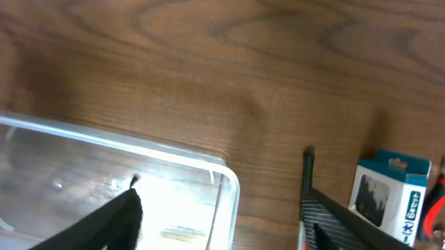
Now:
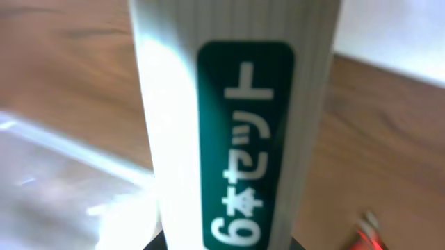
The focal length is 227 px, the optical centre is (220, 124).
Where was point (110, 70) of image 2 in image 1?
[122, 41]
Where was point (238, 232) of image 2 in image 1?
moved
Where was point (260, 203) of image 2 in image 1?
moved
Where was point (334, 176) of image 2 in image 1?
[405, 125]
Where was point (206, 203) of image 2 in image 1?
moved
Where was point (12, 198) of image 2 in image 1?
[47, 207]
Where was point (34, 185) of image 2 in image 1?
[67, 189]
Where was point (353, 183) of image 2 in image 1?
[428, 130]
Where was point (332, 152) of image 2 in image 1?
[401, 98]
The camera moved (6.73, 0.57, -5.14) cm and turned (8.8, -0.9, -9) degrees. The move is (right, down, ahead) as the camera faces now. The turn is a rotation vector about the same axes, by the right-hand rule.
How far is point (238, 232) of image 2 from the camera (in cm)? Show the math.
Match in image 1: it moved, so can't triangulate
Depth ≈ 5.8 cm
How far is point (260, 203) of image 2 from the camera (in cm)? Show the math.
Match in image 1: it moved, so can't triangulate
Depth ≈ 5.5 cm
